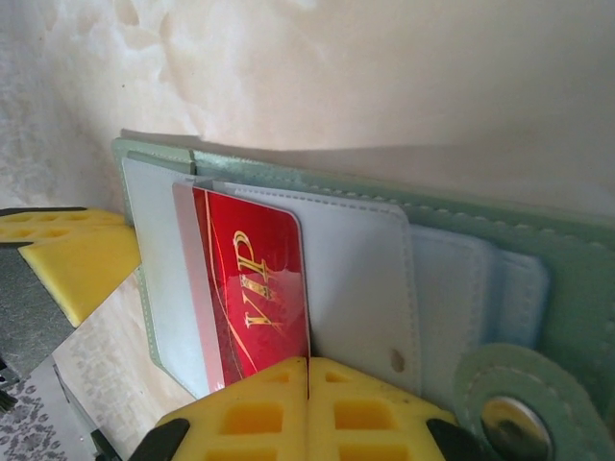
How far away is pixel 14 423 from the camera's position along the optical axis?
621 millimetres

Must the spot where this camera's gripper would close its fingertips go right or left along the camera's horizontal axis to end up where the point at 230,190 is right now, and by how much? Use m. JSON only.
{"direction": "left", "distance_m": 0.021}

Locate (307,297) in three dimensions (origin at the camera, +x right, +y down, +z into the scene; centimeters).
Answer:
(0.0, 1.5, 9.0)

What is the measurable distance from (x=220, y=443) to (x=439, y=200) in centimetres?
5.2

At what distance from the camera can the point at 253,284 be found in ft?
0.335

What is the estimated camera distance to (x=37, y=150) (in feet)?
0.802

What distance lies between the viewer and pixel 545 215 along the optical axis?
5.3 centimetres

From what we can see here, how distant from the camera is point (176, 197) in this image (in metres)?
0.120

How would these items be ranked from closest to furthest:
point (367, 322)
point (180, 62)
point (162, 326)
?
point (367, 322), point (180, 62), point (162, 326)

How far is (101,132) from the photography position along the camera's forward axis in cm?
15.9

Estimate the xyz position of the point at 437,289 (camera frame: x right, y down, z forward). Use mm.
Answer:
(22, 9, 65)

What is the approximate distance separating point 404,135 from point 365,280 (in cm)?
2.9

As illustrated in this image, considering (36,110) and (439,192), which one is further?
(36,110)

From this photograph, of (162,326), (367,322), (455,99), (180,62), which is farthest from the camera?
(162,326)

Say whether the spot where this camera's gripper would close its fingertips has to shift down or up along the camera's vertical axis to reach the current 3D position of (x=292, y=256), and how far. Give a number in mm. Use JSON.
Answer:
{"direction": "up", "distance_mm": 30}

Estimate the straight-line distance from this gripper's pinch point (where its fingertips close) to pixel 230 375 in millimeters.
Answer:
45

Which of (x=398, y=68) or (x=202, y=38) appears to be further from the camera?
(x=202, y=38)

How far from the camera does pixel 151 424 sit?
27.6 centimetres

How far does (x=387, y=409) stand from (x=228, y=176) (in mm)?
70

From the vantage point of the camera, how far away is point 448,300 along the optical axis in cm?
6.4

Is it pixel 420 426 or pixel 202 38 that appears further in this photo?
pixel 202 38

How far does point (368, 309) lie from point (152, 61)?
0.097 meters

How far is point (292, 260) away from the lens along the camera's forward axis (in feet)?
0.292

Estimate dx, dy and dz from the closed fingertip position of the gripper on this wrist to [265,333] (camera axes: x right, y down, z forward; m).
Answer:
(-0.012, -0.008, 0.011)

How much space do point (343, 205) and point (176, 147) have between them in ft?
0.223

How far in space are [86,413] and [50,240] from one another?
526mm

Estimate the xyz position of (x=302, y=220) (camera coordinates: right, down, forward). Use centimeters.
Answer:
(-0.1, -0.3, 8.4)
